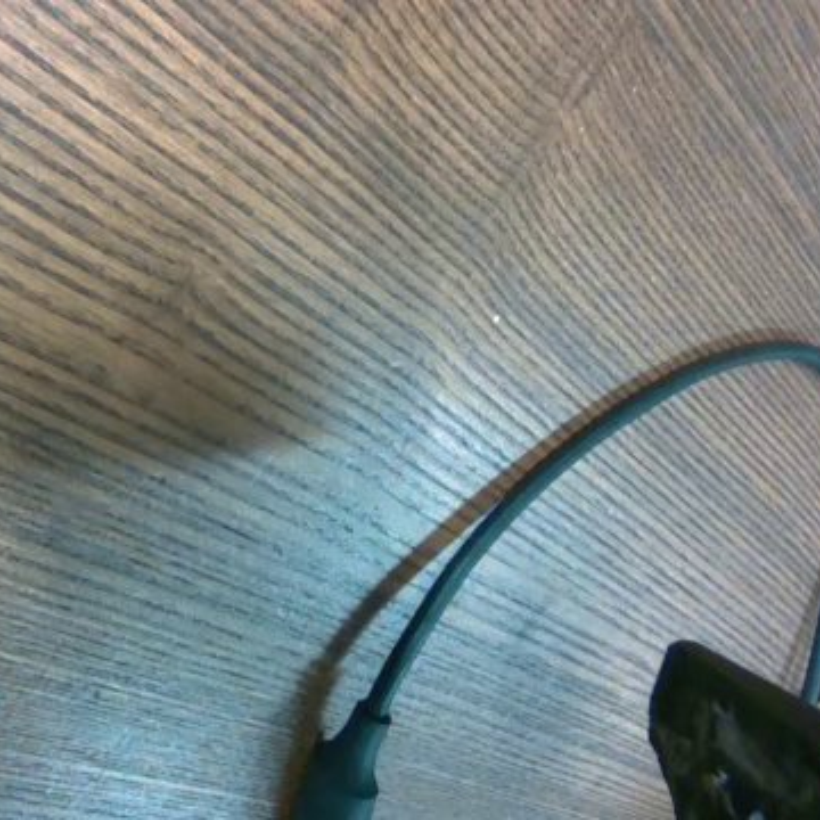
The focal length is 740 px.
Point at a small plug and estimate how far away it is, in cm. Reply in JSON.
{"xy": [340, 784], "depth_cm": 13.3}
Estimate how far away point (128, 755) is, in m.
0.12
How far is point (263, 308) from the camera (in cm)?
10.5
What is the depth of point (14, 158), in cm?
8.6
